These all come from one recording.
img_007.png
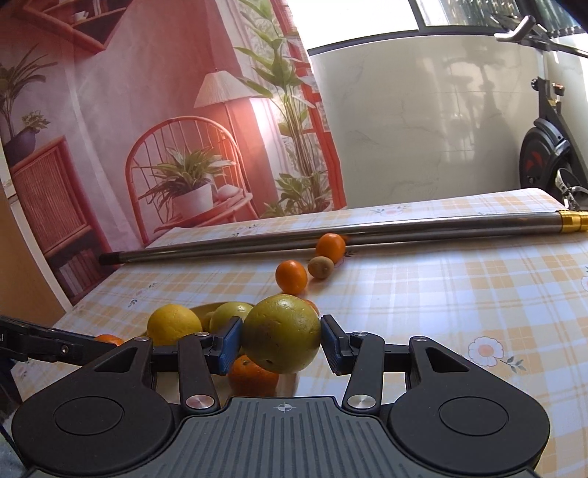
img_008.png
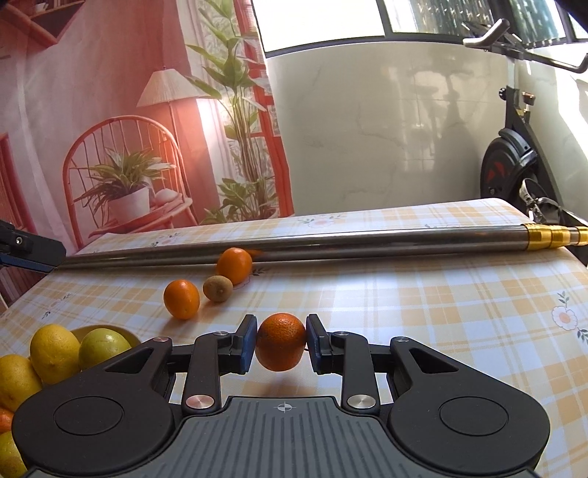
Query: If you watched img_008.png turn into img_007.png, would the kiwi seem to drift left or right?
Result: right
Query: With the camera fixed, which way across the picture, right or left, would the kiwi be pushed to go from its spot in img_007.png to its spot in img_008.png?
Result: left
